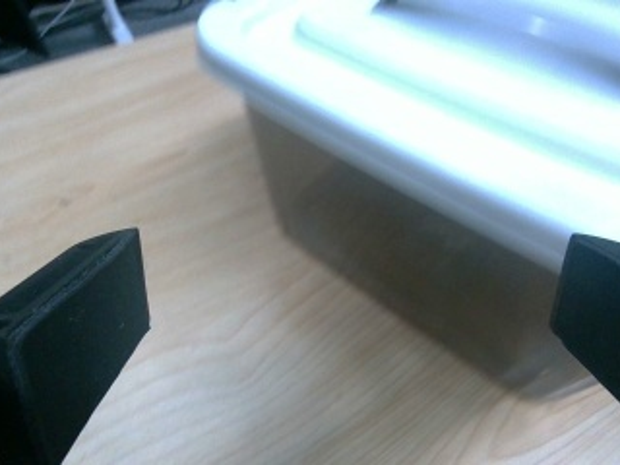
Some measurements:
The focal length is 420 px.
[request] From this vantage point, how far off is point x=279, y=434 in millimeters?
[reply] 201
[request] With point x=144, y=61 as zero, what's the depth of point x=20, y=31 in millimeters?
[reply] 915
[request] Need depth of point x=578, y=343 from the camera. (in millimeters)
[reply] 84
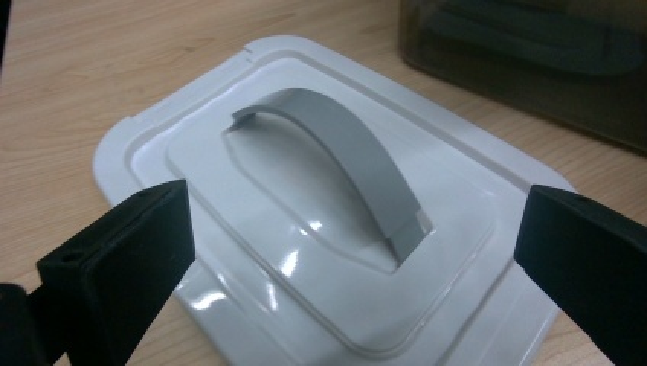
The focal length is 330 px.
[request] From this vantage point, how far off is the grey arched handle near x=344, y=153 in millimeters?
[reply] 142
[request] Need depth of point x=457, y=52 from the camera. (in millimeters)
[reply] 206
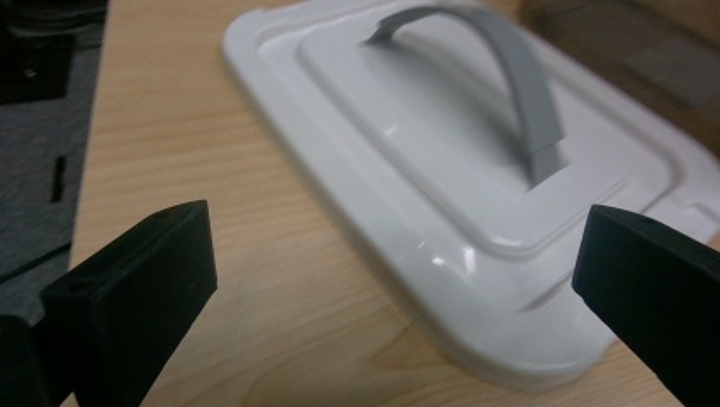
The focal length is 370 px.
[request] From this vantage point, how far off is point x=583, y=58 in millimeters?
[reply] 238
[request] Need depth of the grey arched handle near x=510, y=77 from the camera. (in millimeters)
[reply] 158
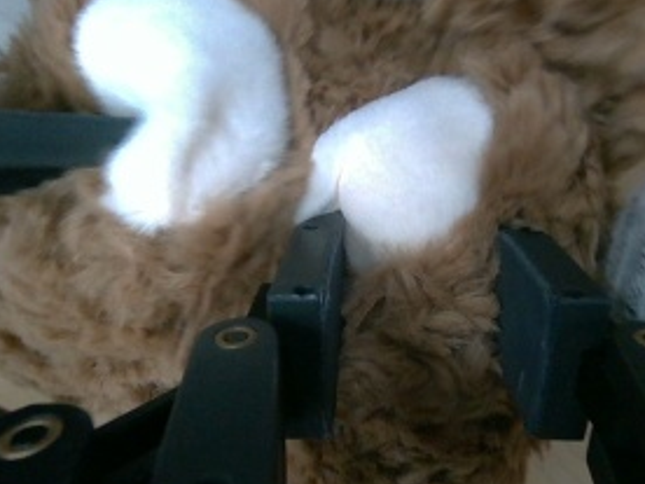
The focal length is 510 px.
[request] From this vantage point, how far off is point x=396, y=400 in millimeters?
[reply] 85
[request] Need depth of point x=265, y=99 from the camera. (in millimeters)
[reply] 84
